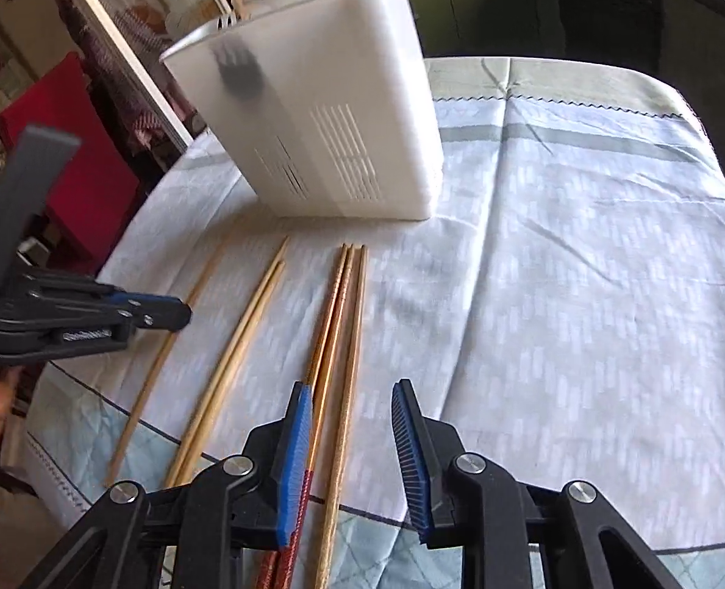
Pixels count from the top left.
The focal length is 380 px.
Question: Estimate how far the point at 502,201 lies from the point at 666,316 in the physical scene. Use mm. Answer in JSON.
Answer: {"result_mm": 131}

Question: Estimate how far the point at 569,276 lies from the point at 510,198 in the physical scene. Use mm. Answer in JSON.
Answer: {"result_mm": 71}

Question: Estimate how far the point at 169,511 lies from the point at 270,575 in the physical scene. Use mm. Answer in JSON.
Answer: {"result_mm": 126}

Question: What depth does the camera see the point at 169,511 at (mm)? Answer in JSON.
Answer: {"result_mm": 63}

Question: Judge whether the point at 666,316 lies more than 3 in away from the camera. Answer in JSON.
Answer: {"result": true}

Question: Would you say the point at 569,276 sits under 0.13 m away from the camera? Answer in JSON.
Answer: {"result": false}

